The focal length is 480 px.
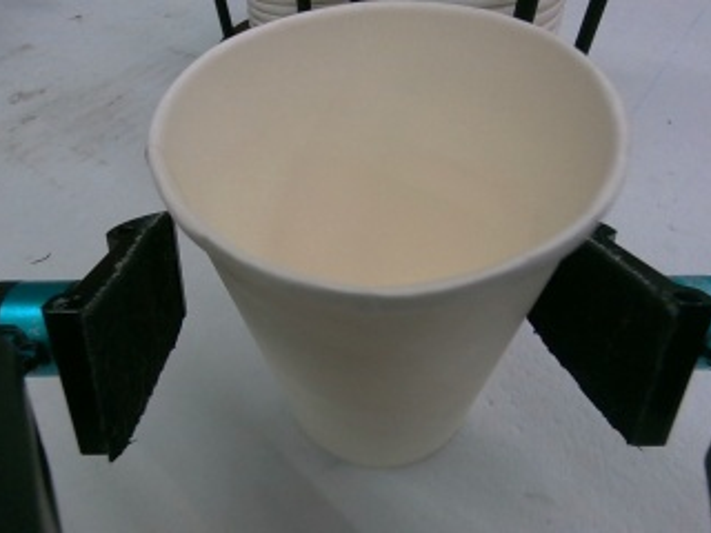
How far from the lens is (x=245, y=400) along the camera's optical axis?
13.9 cm

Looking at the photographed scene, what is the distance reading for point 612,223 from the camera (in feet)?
0.591

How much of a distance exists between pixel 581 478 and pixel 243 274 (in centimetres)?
10.7

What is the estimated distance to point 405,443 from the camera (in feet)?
0.369

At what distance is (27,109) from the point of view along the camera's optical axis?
256 millimetres

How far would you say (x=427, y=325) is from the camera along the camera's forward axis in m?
0.062

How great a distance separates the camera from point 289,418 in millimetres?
137

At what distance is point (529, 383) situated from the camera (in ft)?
0.461

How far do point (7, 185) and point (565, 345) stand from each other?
0.239 metres

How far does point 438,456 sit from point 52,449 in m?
0.111

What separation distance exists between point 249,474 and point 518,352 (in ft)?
0.277

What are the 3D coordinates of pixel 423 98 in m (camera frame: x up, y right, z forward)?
(0.034, 0.014, 0.099)

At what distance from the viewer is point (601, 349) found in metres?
0.084

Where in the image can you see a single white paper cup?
(387, 254)

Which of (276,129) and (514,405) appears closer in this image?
(276,129)

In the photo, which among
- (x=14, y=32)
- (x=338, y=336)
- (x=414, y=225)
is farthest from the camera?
(x=14, y=32)

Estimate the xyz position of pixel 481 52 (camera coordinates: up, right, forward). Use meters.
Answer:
(0.039, 0.023, 0.091)
